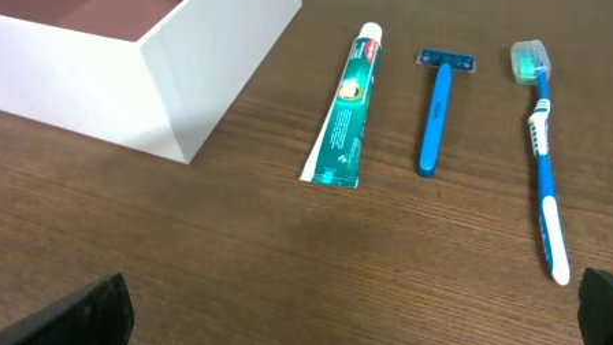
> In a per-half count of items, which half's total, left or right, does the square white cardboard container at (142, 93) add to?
Left
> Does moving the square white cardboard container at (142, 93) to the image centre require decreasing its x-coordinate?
No
